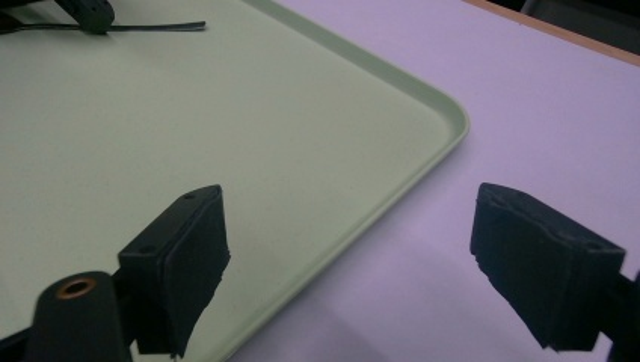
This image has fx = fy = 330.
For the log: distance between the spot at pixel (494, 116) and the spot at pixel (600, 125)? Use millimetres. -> About 90 mm, straight-line.
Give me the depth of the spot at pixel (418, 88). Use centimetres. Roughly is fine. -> Roughly 24 cm from the viewpoint.
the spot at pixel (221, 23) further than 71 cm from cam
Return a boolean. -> false
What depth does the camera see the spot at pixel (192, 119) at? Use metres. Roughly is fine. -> The spot at pixel (192, 119) sits about 0.21 m away.
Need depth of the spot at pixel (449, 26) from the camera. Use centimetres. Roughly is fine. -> Around 34 cm.
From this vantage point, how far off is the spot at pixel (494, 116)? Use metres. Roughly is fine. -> 0.25 m.
